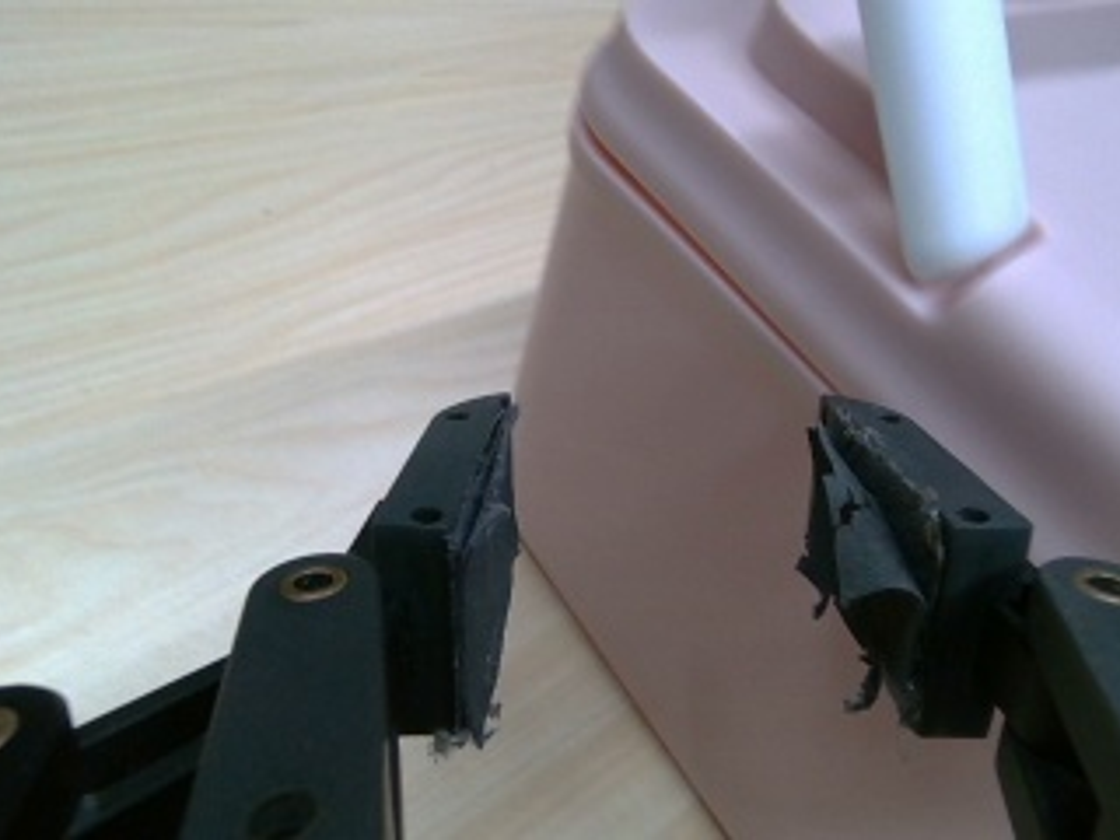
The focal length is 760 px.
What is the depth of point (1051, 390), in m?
0.11
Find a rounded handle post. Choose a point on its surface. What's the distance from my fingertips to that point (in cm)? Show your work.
Where the fingertips would meet: at (666, 470), depth: about 11.4 cm
Rounded handle post: at (943, 141), depth: about 11.6 cm
Forward = object depth - fingertip depth = 11.6 - 11.4 = 0.2 cm
Right of the fingertips: about 4.3 cm
Down from the fingertips: about -5.0 cm
Total distance = sqrt(forward^2 + right^2 + down^2) = sqrt(0.2^2 + 4.3^2 + (-5.0)^2) = 6.6 cm
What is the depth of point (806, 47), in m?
0.14
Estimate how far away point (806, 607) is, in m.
0.14
